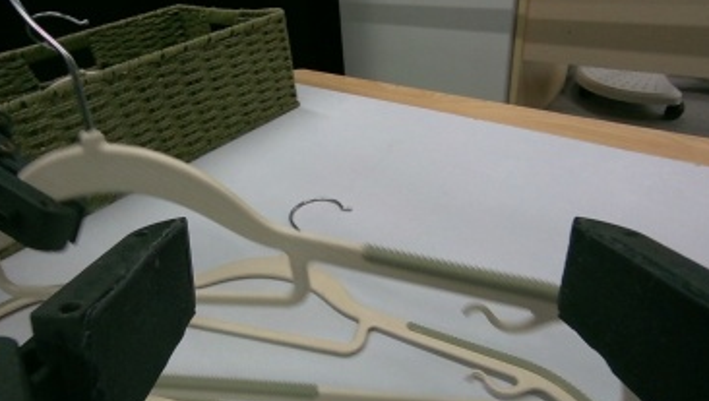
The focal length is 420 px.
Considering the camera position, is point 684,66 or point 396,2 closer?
point 684,66

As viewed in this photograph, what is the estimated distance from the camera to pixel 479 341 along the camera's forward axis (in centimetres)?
24.3

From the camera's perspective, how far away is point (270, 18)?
1.598ft

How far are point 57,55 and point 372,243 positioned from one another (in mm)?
527

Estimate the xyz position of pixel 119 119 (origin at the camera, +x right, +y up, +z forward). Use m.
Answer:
(-0.225, 0.078, 0.394)

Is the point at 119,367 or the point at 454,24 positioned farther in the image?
the point at 454,24

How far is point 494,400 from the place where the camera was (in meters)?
0.21

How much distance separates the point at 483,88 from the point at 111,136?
4.558 ft

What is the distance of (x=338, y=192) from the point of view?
38.5 centimetres

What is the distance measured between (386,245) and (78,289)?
26.6 centimetres

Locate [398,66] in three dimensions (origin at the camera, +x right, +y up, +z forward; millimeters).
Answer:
(174, 539, 1716)

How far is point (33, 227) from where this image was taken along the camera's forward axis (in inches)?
6.61

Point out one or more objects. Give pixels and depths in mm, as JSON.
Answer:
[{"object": "green woven basket", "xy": [171, 64], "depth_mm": 418}]

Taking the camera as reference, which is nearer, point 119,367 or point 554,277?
point 119,367

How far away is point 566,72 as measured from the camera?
188.4 centimetres

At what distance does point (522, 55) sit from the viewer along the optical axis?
4.718ft

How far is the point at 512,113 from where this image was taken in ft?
1.70
